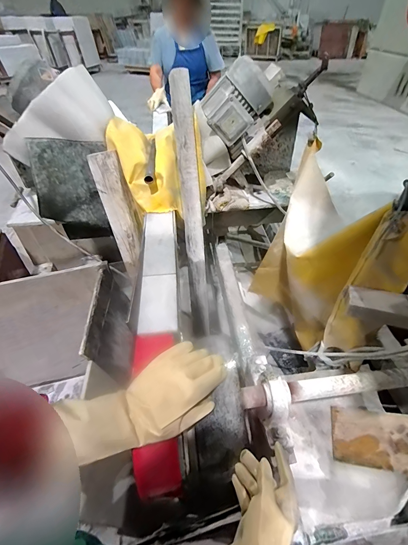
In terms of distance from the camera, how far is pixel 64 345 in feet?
3.605

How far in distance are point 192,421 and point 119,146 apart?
79.1 cm

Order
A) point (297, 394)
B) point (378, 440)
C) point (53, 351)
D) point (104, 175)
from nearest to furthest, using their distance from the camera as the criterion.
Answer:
1. point (297, 394)
2. point (378, 440)
3. point (104, 175)
4. point (53, 351)

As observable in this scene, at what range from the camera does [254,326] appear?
55.00 inches

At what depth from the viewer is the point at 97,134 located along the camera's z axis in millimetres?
900

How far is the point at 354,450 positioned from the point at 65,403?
67.3 cm

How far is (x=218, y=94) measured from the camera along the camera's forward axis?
0.801 meters

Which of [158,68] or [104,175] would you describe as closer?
[104,175]

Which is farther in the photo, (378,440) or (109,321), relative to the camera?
(109,321)

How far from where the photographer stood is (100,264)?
89.9 centimetres

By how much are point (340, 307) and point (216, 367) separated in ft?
1.273

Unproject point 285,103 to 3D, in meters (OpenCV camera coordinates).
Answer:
(0.246, -0.508, 0.818)

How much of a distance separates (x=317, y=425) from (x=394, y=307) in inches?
15.32

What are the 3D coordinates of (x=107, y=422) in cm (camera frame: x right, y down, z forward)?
(-12.7, 19.7, 37.5)

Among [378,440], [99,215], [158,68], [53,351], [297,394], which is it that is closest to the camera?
[297,394]

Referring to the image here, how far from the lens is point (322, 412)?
0.757 meters

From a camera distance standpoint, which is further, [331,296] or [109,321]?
[109,321]

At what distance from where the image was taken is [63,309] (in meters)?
0.981

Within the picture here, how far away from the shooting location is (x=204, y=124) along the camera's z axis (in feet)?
2.651

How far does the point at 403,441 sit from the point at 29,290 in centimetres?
109.3

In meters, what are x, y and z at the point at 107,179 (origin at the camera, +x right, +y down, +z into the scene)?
(-0.277, -0.270, 0.810)

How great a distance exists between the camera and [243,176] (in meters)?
1.082

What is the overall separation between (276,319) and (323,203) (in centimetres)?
75.0
